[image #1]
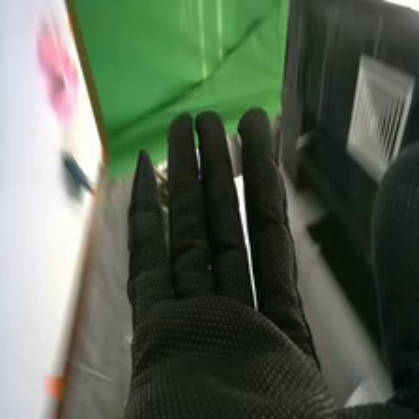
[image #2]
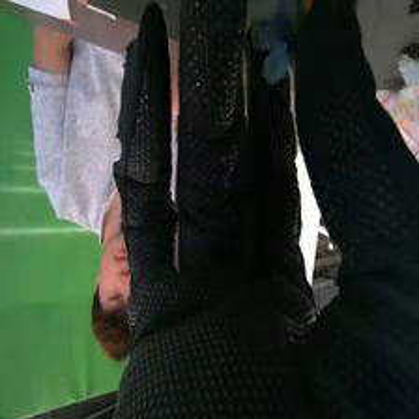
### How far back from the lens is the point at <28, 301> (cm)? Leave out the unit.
91.5

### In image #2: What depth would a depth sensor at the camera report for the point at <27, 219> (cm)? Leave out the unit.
87.9

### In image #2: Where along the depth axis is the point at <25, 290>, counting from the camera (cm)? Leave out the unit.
90.4

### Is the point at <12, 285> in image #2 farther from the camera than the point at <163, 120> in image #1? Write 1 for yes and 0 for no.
0

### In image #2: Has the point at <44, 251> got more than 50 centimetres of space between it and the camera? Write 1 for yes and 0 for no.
1

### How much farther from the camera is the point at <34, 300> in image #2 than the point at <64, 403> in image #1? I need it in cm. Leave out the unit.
69.7

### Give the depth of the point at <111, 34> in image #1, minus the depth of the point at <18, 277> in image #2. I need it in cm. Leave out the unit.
19.5

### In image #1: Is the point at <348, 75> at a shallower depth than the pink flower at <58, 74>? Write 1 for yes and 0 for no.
0

